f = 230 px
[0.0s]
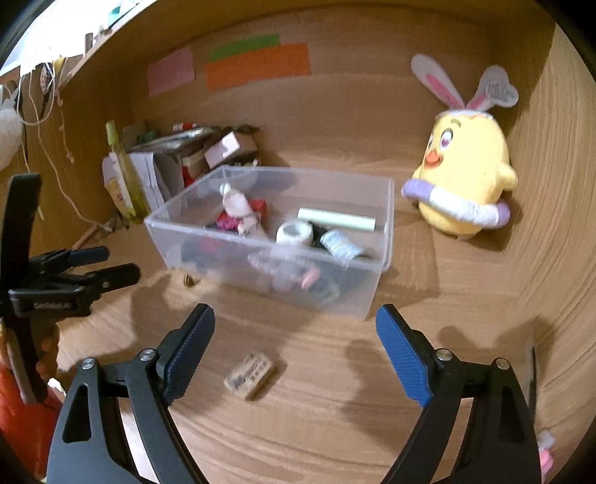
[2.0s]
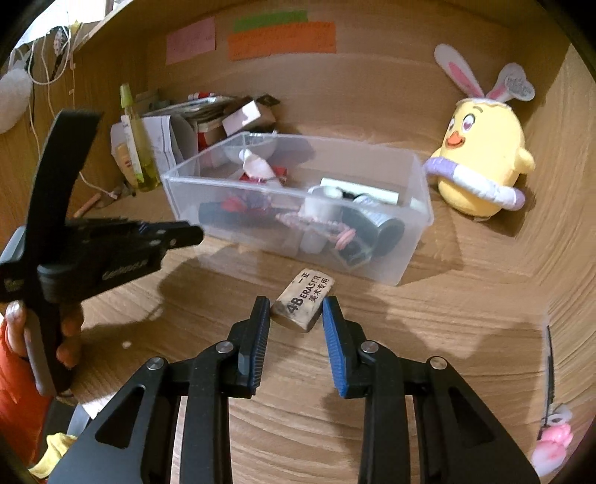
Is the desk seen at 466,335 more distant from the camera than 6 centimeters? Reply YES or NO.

YES

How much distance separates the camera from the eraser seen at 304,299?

Roughly 12.8 centimeters.

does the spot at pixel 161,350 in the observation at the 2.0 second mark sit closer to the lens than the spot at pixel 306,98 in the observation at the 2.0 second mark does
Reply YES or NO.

YES

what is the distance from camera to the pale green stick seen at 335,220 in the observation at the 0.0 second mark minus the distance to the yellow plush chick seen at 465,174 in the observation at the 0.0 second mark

Depth difference is 10.5 centimeters.

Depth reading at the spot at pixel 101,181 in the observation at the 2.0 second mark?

It's roughly 36.9 centimeters from the lens.

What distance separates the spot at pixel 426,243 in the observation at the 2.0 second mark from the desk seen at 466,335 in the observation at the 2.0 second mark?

11.8 centimeters

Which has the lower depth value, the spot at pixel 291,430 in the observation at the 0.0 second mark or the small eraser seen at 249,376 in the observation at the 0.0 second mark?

The spot at pixel 291,430 in the observation at the 0.0 second mark, by the look of it.

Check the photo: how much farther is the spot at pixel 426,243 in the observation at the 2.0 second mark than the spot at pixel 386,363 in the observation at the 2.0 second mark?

About 16.6 centimeters further away.

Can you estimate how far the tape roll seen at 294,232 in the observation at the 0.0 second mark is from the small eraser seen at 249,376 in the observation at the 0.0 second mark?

Estimated: 15.4 centimeters.

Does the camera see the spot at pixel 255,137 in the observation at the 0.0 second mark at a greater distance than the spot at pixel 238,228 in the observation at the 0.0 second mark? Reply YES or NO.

YES

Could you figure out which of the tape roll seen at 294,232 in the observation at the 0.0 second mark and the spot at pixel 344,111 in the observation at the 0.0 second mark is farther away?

Looks like the spot at pixel 344,111 in the observation at the 0.0 second mark.

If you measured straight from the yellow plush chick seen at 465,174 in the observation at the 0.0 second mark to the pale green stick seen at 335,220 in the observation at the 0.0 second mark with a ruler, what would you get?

18.2 centimeters or so.

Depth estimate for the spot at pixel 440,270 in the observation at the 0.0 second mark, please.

Maybe 23.2 centimeters.

